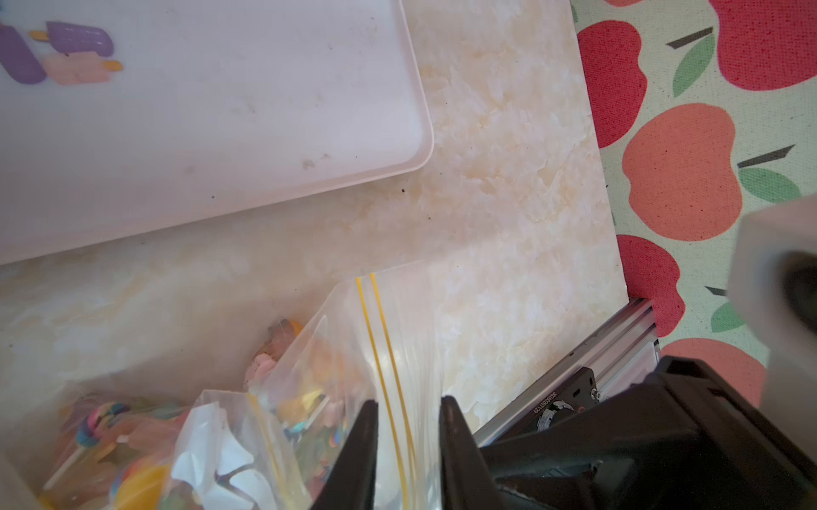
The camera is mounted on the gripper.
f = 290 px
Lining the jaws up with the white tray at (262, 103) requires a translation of eleven centimetres to the left and eight centimetres up.
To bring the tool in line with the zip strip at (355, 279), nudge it left.
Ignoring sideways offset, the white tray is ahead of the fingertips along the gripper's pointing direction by eighteen centimetres.
